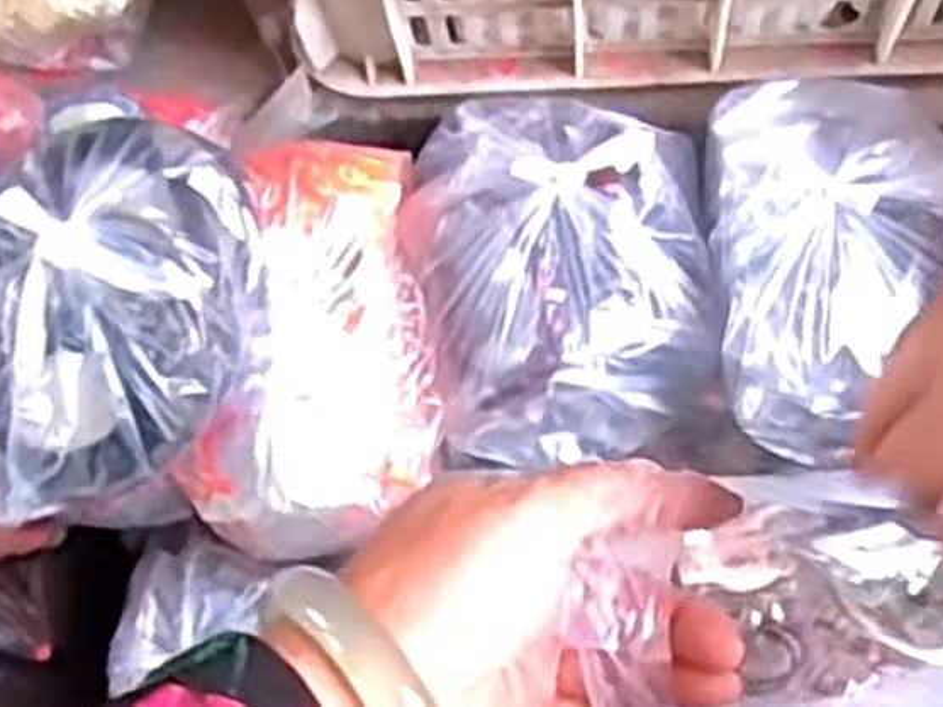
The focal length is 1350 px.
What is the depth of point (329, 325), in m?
0.569
